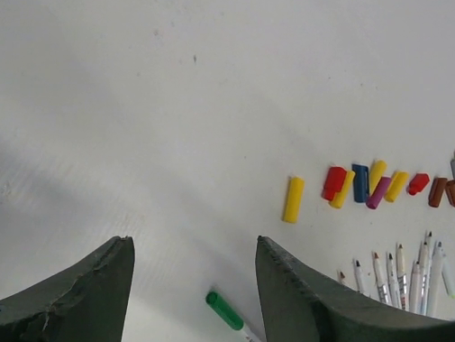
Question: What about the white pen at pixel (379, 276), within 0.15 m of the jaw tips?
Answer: no

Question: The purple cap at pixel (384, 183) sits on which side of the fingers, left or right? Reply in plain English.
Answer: From what I can see, right.

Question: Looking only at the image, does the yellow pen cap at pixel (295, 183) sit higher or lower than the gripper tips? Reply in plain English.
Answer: The yellow pen cap at pixel (295, 183) is higher in the image.

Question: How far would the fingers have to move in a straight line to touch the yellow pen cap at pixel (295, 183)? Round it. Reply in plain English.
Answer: Close to 0.20 m.

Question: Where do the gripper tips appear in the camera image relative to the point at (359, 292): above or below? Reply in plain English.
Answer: In the camera image, the gripper tips are above the point at (359, 292).

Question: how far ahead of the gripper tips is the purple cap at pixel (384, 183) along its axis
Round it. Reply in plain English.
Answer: 0.19 m forward.

